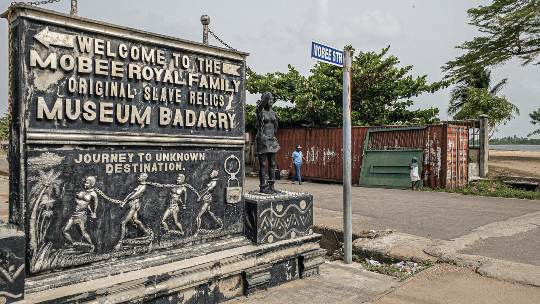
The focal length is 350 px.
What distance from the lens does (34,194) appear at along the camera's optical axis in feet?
8.52

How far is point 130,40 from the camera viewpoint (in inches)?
123

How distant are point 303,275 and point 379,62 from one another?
12.0m

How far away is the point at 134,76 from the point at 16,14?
92 cm

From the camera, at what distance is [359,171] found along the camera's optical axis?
13430 millimetres

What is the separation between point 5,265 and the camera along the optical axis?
7.77 feet

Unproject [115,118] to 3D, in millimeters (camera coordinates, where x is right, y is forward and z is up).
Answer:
(-1328, 3014, 292)

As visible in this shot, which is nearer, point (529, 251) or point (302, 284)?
point (302, 284)

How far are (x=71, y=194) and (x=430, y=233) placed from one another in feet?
17.4

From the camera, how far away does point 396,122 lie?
14953mm

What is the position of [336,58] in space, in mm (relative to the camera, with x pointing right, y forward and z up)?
(798, 4242, 1135)

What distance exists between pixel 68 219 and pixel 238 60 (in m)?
2.32

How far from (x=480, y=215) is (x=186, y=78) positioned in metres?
6.63

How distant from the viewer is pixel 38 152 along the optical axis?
2615mm

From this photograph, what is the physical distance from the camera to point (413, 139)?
39.5ft

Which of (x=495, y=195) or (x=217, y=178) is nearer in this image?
(x=217, y=178)

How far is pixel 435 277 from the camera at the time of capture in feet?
12.9

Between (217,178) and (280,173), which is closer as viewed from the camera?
(217,178)

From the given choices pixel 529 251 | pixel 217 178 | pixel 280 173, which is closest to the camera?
pixel 217 178

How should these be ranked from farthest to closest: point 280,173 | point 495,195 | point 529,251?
point 280,173 → point 495,195 → point 529,251

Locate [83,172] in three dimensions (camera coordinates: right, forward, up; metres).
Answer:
(-1.50, 2.83, -0.16)

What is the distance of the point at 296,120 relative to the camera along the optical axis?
15.2 m

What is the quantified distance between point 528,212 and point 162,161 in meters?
7.79
